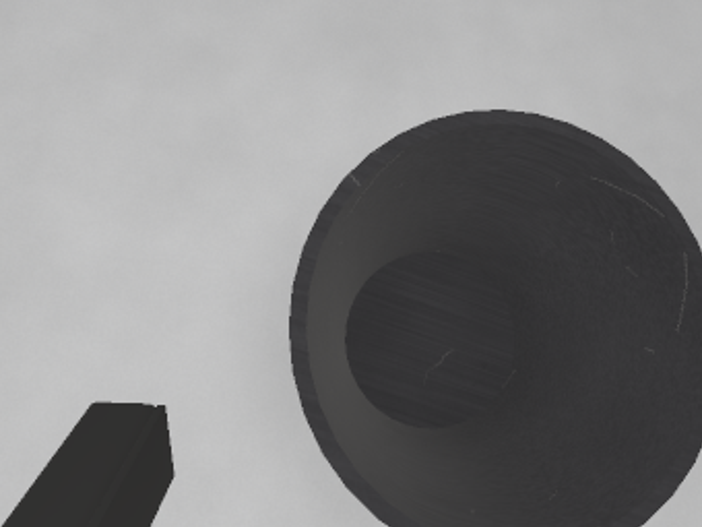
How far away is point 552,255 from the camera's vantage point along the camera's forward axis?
6.44 inches

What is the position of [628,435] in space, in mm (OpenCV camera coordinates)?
(58, 36, 132)

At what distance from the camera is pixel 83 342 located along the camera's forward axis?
191 mm

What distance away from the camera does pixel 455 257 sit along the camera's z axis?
0.653 ft

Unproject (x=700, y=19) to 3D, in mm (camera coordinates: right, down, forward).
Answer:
(133, -93, 225)

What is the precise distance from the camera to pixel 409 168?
132mm

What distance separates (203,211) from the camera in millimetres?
199

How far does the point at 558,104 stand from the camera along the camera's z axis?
0.703 feet

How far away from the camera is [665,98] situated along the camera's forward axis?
0.716 ft

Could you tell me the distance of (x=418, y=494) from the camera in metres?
0.13

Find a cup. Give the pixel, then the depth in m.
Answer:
(506, 339), 0.196 m
